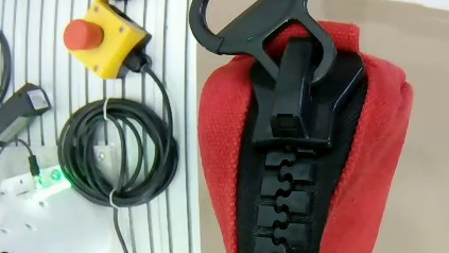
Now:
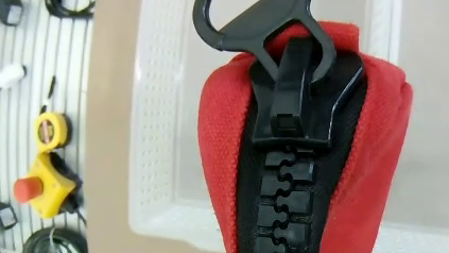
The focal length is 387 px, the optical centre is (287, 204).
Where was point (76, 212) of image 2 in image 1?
[144, 70]
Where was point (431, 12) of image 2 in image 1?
out of view
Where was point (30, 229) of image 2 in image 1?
[68, 112]
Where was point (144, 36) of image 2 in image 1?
out of view
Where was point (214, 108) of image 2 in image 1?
on the gripper
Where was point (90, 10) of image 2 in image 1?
out of view
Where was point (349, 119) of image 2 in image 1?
on the gripper
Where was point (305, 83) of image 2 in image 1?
on the gripper
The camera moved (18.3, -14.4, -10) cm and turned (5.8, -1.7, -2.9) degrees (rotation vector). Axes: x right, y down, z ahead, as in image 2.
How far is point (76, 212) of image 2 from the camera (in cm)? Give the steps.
Same point in image 1: (144, 70)
Lens distortion: too large to triangulate
Depth ≈ 57.4 cm
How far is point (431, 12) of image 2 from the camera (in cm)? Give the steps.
Same point in image 1: out of view, so can't triangulate
Depth ≈ 32.9 cm
